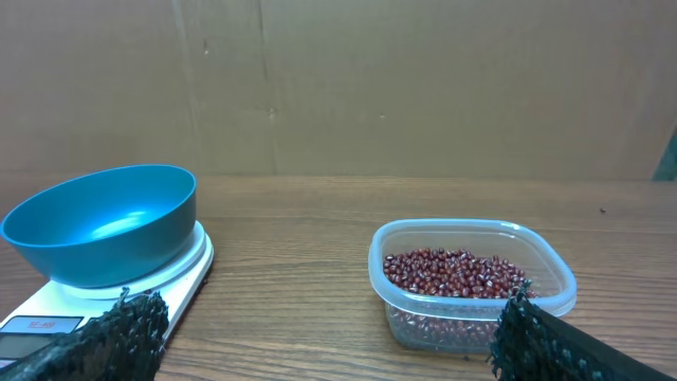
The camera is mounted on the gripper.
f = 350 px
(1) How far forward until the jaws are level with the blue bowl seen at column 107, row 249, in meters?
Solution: 0.165 m
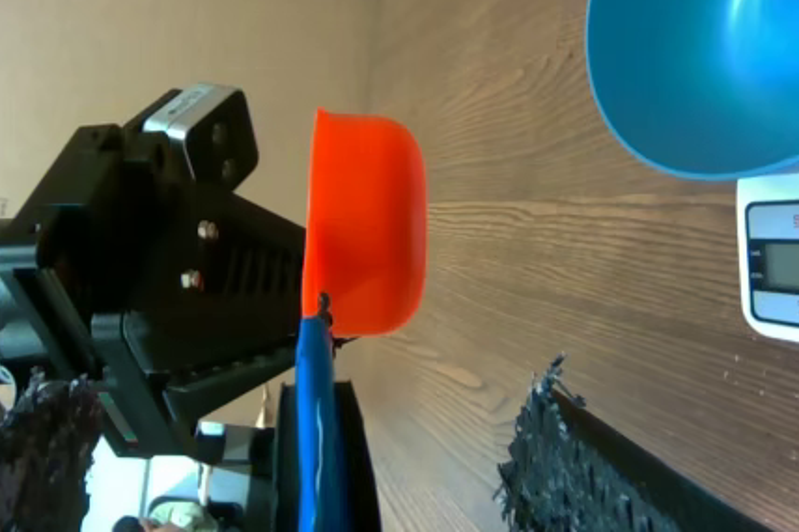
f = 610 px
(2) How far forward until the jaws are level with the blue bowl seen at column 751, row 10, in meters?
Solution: 0.219 m
